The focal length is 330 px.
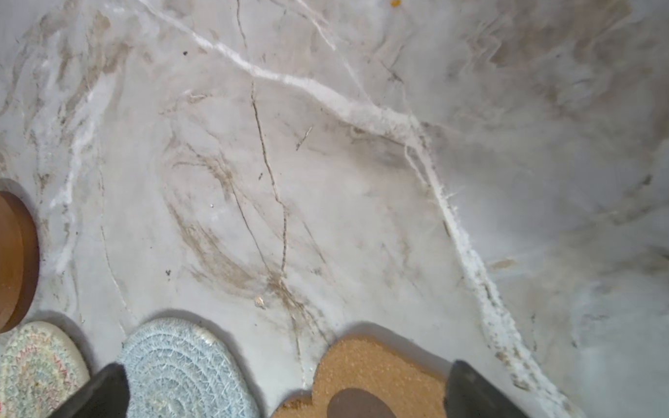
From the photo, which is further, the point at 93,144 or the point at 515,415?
the point at 93,144

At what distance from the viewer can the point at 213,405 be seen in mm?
178

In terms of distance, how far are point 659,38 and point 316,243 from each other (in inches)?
6.12

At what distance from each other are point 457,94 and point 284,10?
10.2cm

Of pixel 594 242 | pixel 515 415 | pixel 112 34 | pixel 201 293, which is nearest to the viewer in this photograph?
pixel 515 415

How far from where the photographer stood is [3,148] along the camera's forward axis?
0.238 metres

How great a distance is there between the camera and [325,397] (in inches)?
6.44

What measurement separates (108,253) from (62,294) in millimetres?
55

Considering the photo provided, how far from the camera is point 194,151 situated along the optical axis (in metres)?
0.191

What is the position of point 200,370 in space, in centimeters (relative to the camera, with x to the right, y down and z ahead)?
(-7.7, 8.5, 18.0)

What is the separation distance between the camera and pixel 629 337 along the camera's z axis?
0.143 meters

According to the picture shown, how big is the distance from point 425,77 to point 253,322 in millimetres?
147

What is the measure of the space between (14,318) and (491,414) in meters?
0.313

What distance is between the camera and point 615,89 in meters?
0.144

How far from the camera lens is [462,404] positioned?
0.094 meters

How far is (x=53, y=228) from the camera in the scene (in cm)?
22.1

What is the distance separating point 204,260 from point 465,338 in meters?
0.139

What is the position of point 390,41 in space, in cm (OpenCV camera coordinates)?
(2.6, -7.8, 16.4)

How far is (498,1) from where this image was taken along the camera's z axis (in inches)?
6.04

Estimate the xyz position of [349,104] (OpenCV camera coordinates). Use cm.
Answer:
(0.6, -5.0, 16.9)

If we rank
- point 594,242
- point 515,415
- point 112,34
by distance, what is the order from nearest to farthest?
point 515,415
point 594,242
point 112,34

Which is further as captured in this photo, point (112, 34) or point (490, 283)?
point (112, 34)

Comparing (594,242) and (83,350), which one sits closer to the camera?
(594,242)
